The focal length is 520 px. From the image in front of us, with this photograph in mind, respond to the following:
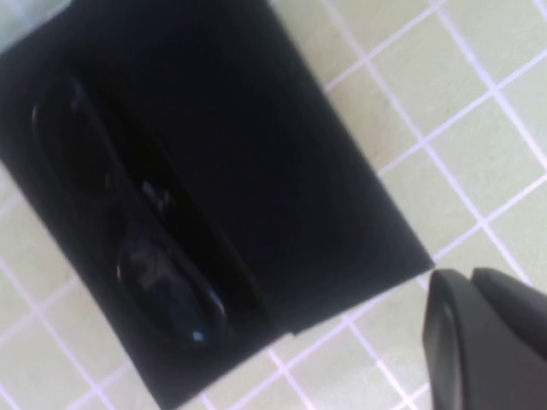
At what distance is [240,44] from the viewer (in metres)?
0.193

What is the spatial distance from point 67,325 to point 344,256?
14.4 cm

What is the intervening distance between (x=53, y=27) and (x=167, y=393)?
0.158 meters

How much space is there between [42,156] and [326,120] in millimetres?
121

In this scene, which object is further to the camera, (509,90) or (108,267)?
(509,90)

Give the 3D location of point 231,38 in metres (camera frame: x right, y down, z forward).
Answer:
(-0.015, -0.066, 0.194)

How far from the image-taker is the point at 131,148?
21.7 centimetres

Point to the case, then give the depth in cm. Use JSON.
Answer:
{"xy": [281, 188], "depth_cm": 20.2}

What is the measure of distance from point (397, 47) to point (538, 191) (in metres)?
0.098

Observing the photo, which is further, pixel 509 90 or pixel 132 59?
pixel 509 90

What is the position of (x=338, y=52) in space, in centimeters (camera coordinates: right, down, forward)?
(3.3, -8.1, 25.9)

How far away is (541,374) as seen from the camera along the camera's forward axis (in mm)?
60

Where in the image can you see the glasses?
(144, 248)

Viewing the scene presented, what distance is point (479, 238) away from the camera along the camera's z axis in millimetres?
257

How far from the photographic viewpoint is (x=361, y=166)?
194mm

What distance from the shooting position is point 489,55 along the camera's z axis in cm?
25.5

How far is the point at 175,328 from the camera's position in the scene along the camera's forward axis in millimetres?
223

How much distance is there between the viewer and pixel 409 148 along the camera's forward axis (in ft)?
0.845

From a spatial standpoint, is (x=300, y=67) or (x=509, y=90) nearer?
(x=300, y=67)
